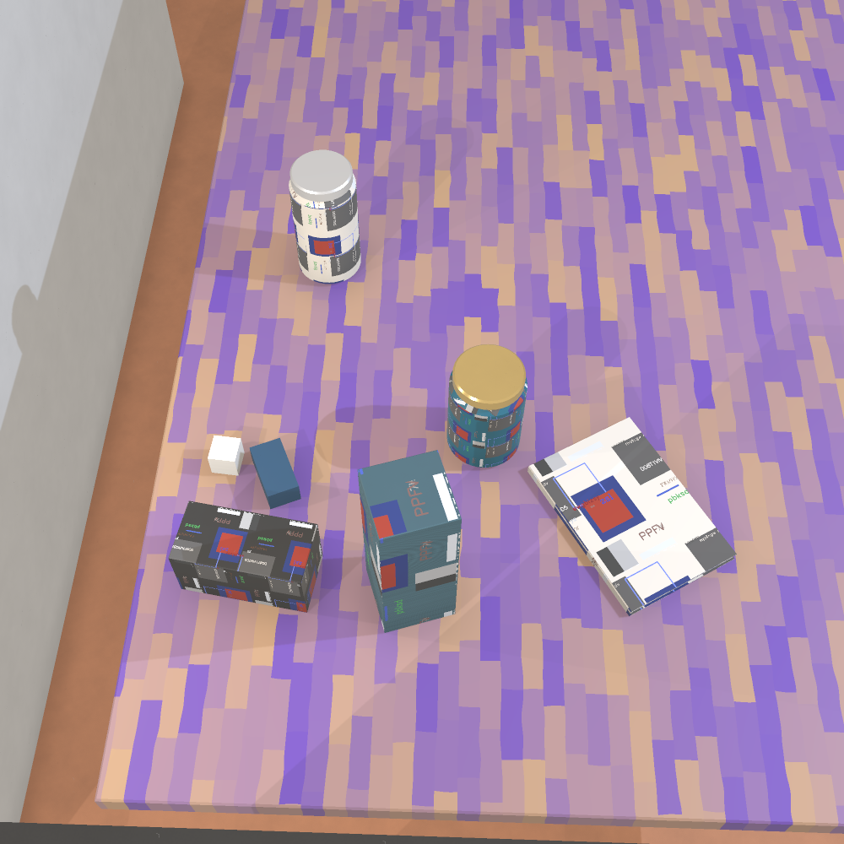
What distance separates the cube at <225, 455> from the camera? [centimeters] Tell me briefly.
I'd estimate 115.6 cm.
Is pixel <556, 455> more distant from the camera than 70 cm? (Y/N)
Y
Depth to the box at <246, 556>, please. [centimeters] Tell me briefly.
Somewhere near 104.7 cm.
Guess how far the book at <630, 515> is from the lens. [centimeters] Tell me briefly.
It's 113.9 cm away.
Of pixel <185, 355> and pixel <286, 585>, which lies nearer to the camera? Tell me briefly.
Pixel <286, 585>, I think.
Tell me the distance from the camera to the jar at <486, 405>. [centimeters] Tell me briefly.
Roughly 108.3 cm.
